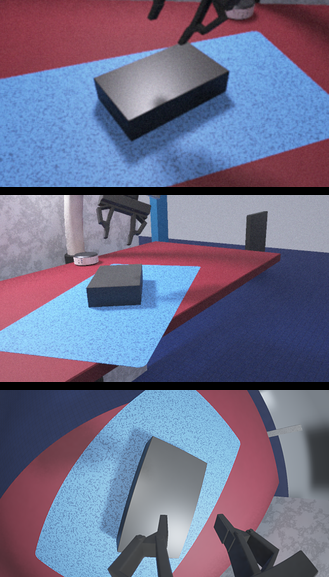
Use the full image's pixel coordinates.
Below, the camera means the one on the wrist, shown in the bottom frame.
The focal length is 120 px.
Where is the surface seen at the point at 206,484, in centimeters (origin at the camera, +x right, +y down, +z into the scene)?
(10.2, 0.2, 29.2)

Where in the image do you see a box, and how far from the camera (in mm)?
[162,494], 198 mm

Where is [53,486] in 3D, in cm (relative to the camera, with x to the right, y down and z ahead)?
(-20.7, 0.5, 16.6)

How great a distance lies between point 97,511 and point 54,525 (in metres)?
0.10

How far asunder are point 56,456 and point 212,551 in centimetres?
45.3

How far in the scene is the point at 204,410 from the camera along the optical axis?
29.4cm

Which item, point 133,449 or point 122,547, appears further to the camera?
point 133,449

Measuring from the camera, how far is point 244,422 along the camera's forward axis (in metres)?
0.38

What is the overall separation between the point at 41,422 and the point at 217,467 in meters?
1.40

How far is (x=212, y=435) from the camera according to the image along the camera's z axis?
302 millimetres

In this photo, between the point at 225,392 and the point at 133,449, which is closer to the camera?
the point at 133,449

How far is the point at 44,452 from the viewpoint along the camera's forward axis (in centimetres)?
15.5

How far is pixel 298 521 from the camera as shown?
1.158 ft

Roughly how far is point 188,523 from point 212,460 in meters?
0.17

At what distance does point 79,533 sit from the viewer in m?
0.18

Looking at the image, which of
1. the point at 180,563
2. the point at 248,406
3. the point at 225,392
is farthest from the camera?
the point at 248,406

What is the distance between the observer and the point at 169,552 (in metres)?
0.20

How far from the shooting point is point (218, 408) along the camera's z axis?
0.32 metres
